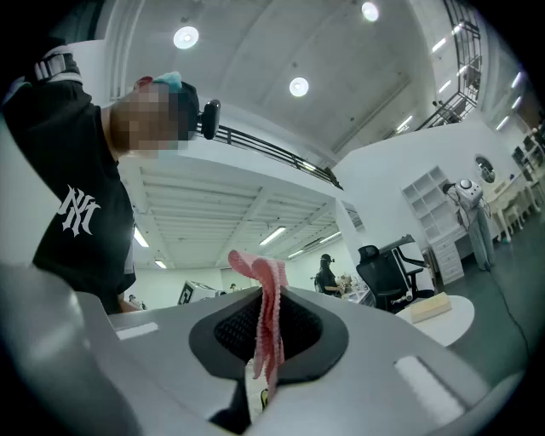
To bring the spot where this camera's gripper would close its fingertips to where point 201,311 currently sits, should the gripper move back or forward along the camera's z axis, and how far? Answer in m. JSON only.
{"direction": "back", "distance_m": 0.049}

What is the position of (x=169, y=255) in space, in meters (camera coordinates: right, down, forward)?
(-3.305, 1.099, 3.430)

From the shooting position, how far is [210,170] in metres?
1.397

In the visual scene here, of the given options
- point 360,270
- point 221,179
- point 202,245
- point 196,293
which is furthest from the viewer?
point 202,245

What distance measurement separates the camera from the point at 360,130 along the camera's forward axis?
448.3 centimetres

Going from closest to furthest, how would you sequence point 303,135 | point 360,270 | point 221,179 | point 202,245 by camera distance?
point 360,270
point 221,179
point 202,245
point 303,135

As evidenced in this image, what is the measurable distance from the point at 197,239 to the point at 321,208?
349.7cm

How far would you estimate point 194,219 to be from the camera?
242.2 centimetres

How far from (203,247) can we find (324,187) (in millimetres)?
3710

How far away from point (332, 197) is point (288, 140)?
8.580 ft

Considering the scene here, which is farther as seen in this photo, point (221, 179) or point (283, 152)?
point (283, 152)

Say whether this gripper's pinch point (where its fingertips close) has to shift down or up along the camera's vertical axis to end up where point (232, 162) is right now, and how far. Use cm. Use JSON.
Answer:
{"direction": "up", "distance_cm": 77.8}

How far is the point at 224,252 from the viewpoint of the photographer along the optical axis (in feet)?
13.893

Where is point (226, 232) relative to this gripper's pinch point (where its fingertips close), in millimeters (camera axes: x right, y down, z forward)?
(-1162, 260, 3156)

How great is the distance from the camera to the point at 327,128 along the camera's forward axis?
4.247m

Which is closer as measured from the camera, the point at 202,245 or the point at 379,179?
the point at 379,179

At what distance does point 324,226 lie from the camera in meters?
4.845

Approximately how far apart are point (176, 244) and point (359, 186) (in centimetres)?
524.8

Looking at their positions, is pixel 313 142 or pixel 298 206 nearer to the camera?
pixel 298 206

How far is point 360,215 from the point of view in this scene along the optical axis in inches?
118.30

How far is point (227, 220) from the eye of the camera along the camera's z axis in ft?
9.213

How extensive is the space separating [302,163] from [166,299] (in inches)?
248.73

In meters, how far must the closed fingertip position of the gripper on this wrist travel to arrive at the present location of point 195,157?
1.567

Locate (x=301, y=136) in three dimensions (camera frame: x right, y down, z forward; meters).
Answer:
(1.077, -2.986, 3.994)

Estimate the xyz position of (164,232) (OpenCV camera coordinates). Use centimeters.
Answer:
(-244.1, 25.2, 243.8)

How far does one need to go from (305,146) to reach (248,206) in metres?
3.347

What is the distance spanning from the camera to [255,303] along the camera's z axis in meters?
0.084
